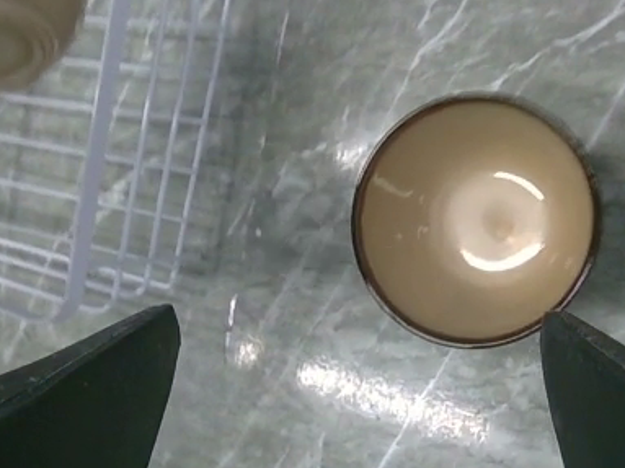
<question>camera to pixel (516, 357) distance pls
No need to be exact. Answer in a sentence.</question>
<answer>Seen from the camera, pixel (516, 357) lies at a depth of 32 centimetres.</answer>
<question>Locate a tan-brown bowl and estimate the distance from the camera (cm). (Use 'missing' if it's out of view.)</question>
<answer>(478, 220), 32 centimetres</answer>
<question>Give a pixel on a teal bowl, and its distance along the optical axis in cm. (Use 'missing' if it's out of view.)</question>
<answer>missing</answer>
